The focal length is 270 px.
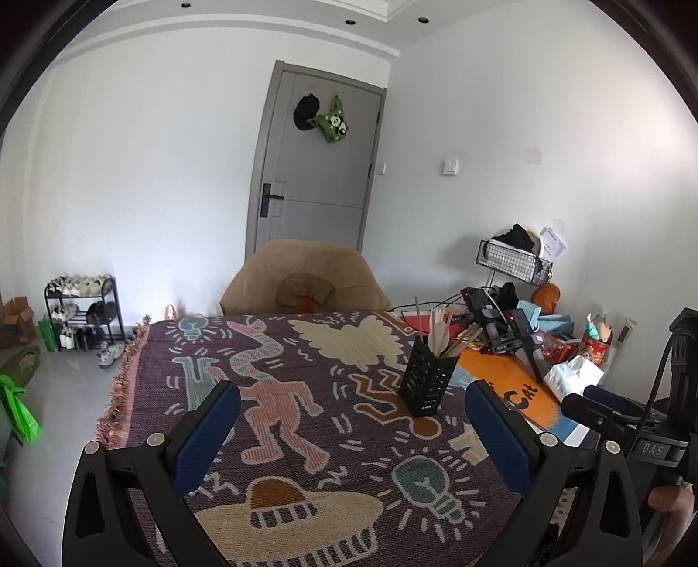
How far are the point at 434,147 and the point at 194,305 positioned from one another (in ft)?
6.147

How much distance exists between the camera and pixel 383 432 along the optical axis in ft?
1.238

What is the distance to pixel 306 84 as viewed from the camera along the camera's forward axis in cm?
138.4

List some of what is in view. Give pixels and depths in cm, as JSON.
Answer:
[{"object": "patterned blanket", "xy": [306, 441], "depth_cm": 34.1}, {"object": "black slotted holder", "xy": [429, 378], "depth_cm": 39.2}]

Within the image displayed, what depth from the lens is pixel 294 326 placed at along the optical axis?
2.158 ft

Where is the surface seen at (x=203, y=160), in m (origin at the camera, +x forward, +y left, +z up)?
(1.350, 0.948, 0.917)

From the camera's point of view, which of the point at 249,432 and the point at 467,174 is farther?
the point at 467,174

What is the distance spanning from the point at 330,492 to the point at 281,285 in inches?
28.53

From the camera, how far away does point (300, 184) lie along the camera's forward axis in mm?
1699

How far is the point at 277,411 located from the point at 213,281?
160.7 cm

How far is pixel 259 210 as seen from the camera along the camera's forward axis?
1.654m

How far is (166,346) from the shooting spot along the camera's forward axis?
0.466 m

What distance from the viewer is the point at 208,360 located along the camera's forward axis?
18.22 inches

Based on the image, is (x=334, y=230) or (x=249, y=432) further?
(x=334, y=230)

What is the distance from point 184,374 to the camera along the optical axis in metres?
0.407

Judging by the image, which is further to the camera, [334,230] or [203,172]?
[334,230]

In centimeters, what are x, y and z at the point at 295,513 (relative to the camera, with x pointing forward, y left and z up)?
(23.0, 6.3, -23.6)

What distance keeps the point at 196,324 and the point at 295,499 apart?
48.6 cm
